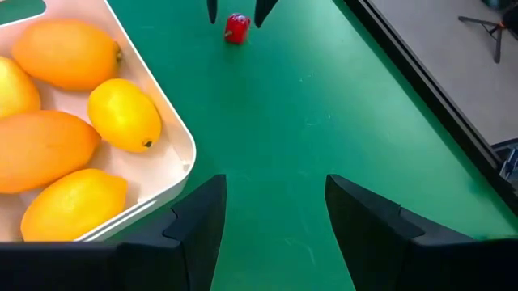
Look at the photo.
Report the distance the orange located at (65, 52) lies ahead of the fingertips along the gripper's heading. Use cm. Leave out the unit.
12

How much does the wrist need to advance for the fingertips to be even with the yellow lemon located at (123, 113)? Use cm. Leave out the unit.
10

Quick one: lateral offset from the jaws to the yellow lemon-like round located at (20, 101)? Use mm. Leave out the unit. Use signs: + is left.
+196

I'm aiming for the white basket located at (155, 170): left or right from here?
left

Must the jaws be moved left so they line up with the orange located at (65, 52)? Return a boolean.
true

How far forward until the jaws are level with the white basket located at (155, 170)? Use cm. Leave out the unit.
12

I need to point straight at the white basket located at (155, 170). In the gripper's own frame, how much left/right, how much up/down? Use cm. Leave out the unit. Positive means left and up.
+10, -5

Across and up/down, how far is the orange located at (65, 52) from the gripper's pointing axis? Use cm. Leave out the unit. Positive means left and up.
+16, +5

